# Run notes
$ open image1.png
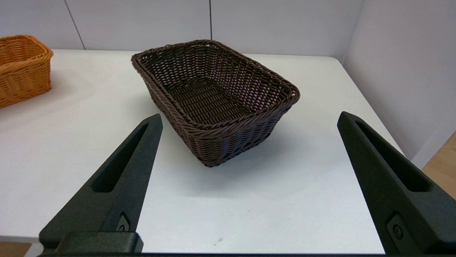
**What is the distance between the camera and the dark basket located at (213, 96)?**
0.475 m

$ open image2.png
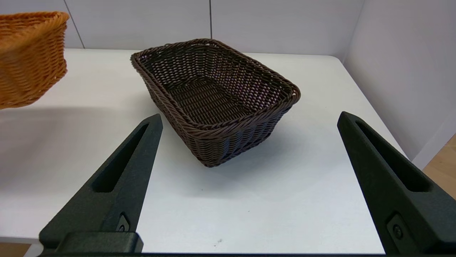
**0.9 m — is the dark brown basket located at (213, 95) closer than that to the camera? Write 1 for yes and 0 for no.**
1

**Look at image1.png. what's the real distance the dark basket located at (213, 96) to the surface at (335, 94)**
0.262 m

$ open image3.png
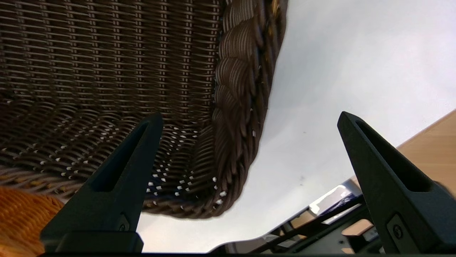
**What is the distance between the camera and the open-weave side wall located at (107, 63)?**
0.195 m

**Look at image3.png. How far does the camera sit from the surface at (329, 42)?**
0.217 m

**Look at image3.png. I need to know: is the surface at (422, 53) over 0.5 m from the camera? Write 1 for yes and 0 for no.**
0

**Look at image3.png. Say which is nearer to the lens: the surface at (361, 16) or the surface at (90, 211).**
the surface at (90, 211)

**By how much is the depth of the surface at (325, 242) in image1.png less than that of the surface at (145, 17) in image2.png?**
0.365 m

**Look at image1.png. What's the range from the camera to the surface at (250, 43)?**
0.653 m

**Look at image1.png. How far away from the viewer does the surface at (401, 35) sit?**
0.423 m

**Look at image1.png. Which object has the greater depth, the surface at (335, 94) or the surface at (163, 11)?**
the surface at (163, 11)

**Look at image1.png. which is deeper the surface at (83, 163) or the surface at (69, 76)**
the surface at (69, 76)

